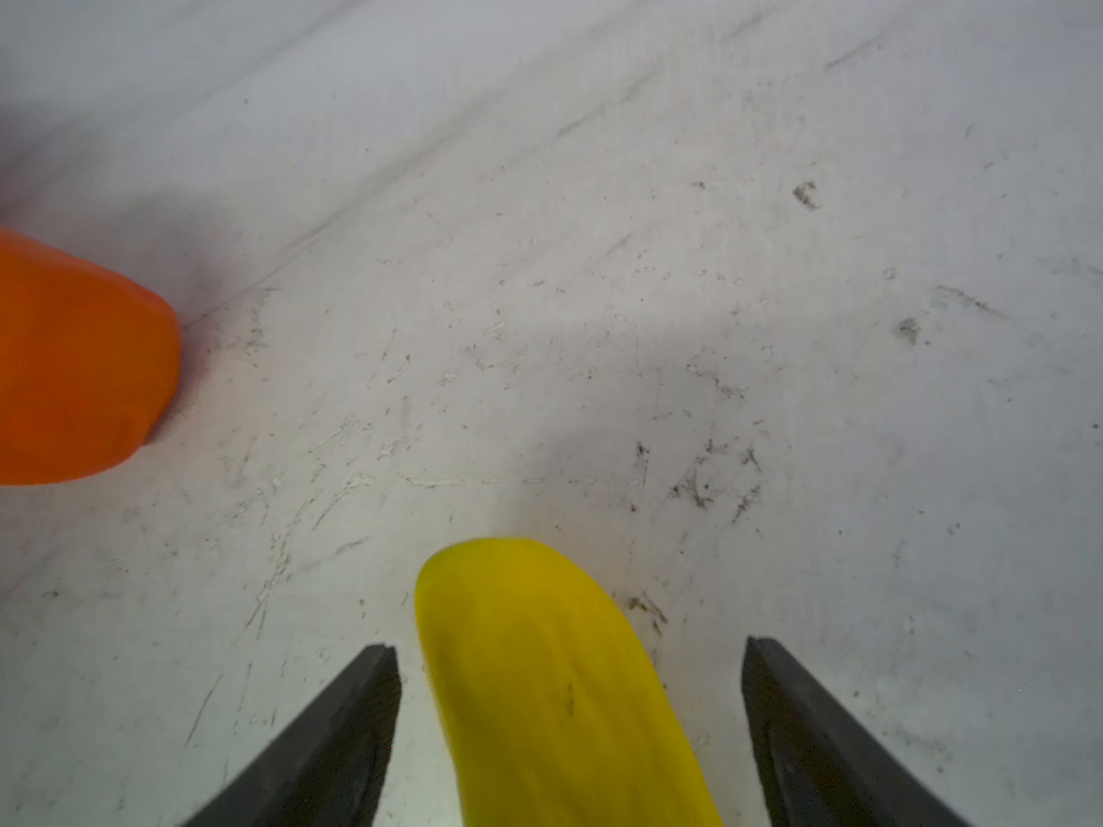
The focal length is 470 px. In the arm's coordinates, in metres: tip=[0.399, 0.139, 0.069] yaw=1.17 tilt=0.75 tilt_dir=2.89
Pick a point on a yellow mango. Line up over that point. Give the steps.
Yellow mango: at (567, 739)
Going straight down, the gripper lands at: (563, 659)
Offset right in the image ≈ 0.000 m
Offset up in the image ≈ -0.013 m
Image right, in the arm's axes = (cos(yaw), sin(yaw)) = (cos(1.17), sin(1.17)) = (0.390, 0.921)
Image up, in the arm's axes = (-sin(yaw), cos(yaw)) = (-0.921, 0.390)
Move = offset right × image right + offset up × image up = 0.000 × (0.390, 0.921) + (-0.013) × (-0.921, 0.390) = (0.012, -0.005) m
Target = tip + move = (0.399, 0.139) + (0.012, -0.005) = (0.411, 0.134) m
Distance to move = √(0.012² + (-0.005)²) = 0.013 m
Lined up already (within 0.02 m)? 0.013 < 0.02, so yes
